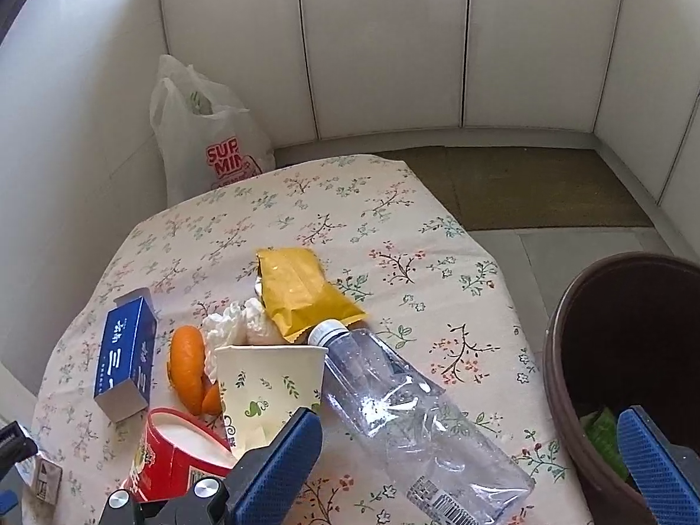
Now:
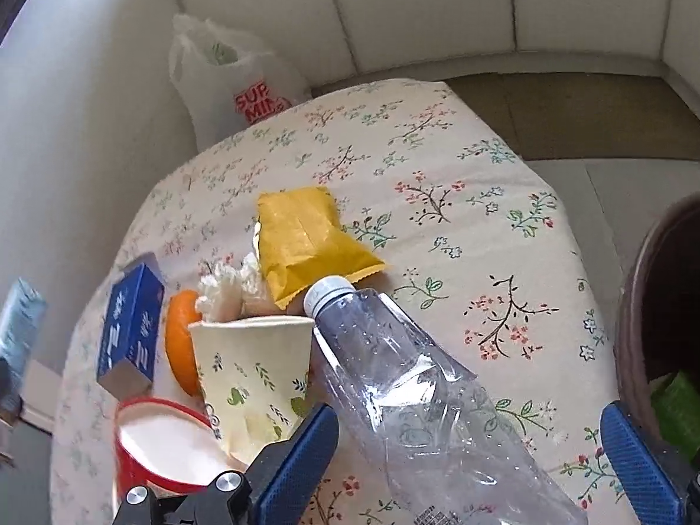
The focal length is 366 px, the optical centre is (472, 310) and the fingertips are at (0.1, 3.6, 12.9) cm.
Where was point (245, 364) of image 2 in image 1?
[273, 378]
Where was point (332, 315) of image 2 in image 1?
[337, 347]
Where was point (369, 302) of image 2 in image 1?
[359, 340]
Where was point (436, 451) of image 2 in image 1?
[415, 450]
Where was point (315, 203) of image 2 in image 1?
[307, 261]
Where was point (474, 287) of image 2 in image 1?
[436, 333]
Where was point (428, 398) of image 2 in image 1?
[410, 410]
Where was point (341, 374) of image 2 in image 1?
[346, 389]
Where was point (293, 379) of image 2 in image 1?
[314, 389]
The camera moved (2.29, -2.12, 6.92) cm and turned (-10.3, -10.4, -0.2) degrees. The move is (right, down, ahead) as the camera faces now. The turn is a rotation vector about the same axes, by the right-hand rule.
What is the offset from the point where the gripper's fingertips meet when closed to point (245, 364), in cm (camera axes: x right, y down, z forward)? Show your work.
In image 1: (273, 378)
Lens distortion: noticeable, but triangulation still works here
With the camera's turn undone = (273, 378) rotated by (10.3, 10.4, 0.2) degrees = (354, 308)
Disparity in x = 354 − 245 = 109 px
Pixels from centre = 354 − 472 = -118 px
Depth = (focal length × move right − pixels from centre × move ahead) ÷ disparity = (366 × 2.29 − (-118) × 6.92) ÷ 109 = (838.14 − (-816.56)) ÷ 109 = 1654.7 ÷ 109 = 15.2 cm
Right of the camera ≈ -11.1 cm
Down from the camera ≈ 2.6 cm
Offset = (right, down, depth) − fingertips = (-11.1, 2.6, 15.2) − (0.1, 3.6, 12.9) = (-11.2, -1.0, 2.3) cm
Would closing now pinch that exact spot? no
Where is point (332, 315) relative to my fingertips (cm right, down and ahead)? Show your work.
In image 1: (337, 347)
Lens distortion: small
With the camera's turn undone = (337, 347) rotated by (10.3, 10.4, 0.2) degrees = (409, 280)
Disparity in x = 409 − 332 = 77 px
Pixels from centre = 409 − 472 = -63 px
Depth = (focal length × move right − pixels from centre × move ahead) ÷ disparity = (366 × 2.29 − (-63) × 6.92) ÷ 77 = (838.14 − (-435.96)) ÷ 77 = 1274.1 ÷ 77 = 16.5 cm
Right of the camera ≈ -6.7 cm
Down from the camera ≈ 0.2 cm
Offset = (right, down, depth) − fingertips = (-6.7, 0.2, 16.5) − (0.1, 3.6, 12.9) = (-6.8, -3.4, 3.6) cm
Would closing now pinch that exact spot? no
